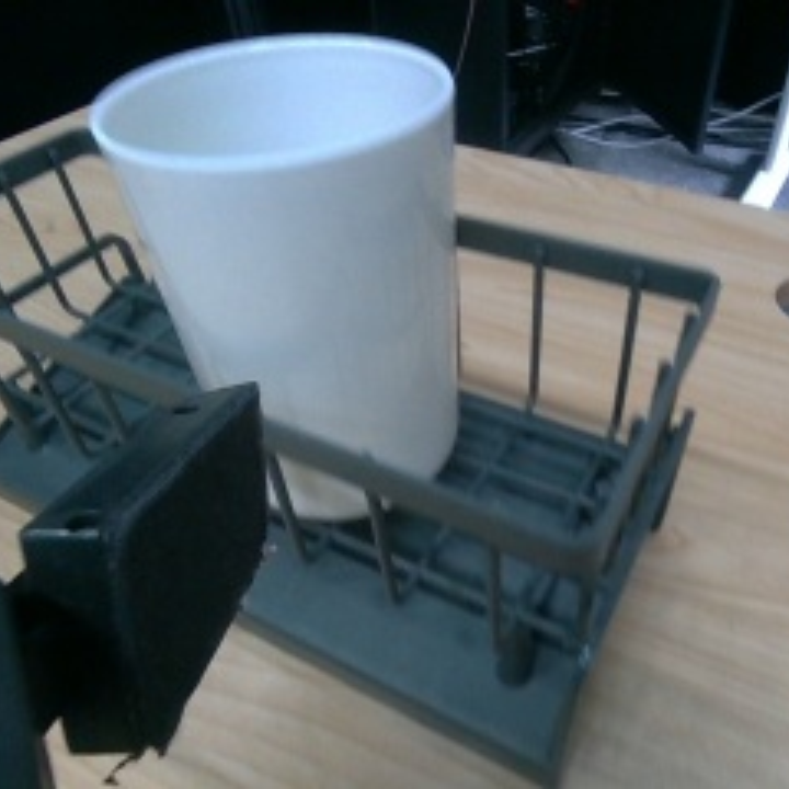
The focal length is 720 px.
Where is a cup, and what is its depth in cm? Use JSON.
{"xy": [274, 136], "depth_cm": 18.0}
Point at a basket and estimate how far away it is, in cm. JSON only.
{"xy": [87, 373], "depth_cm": 16.5}
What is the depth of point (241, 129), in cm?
17.5
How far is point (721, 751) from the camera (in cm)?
18.9
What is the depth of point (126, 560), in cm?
6.2
